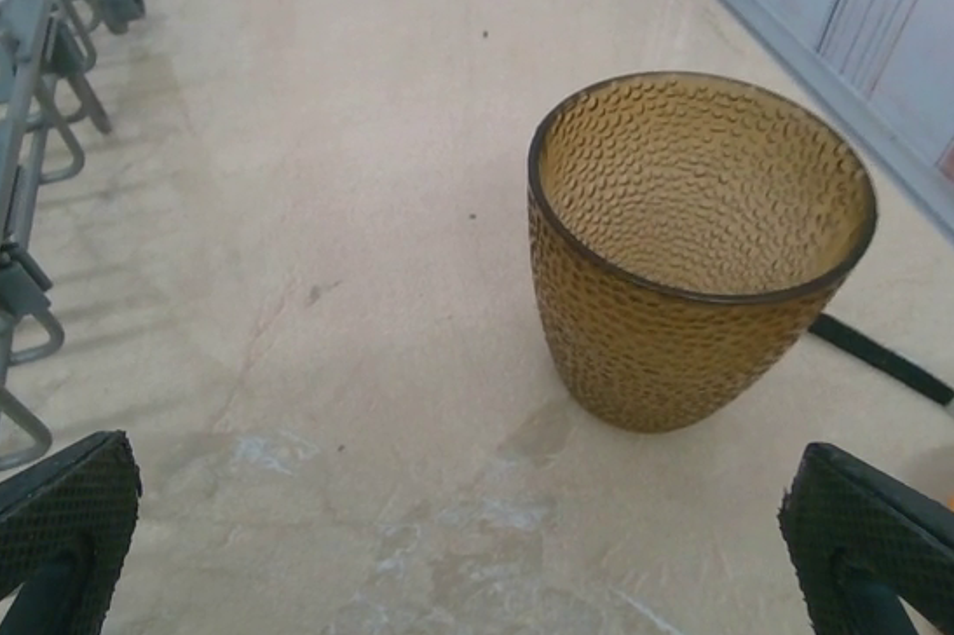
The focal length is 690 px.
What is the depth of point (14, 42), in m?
0.183
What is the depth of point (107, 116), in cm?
30.0
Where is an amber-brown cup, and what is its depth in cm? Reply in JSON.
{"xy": [705, 213], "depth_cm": 19.3}
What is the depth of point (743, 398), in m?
0.200
